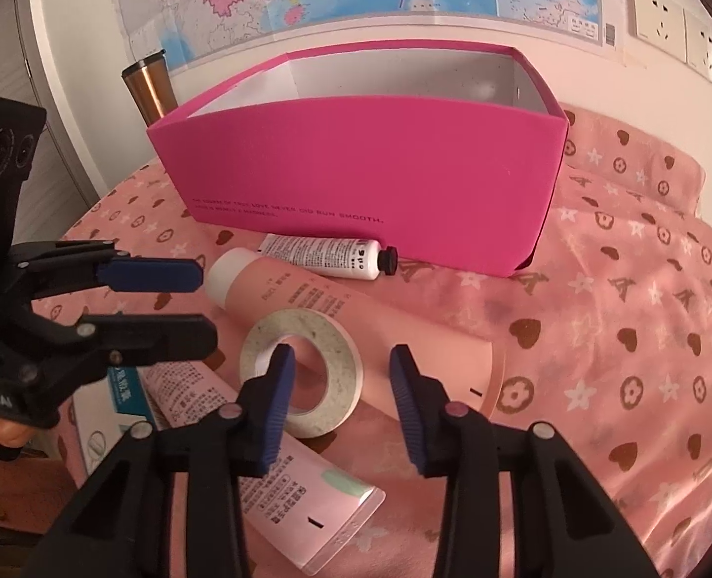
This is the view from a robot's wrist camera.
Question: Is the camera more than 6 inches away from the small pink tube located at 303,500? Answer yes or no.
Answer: No

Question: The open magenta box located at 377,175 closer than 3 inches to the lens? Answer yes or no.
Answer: No

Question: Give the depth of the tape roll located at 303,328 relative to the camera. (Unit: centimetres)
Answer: 12.6

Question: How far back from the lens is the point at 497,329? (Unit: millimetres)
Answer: 151

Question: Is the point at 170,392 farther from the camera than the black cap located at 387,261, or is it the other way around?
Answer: black cap located at 387,261

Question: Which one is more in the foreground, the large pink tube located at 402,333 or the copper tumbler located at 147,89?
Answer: large pink tube

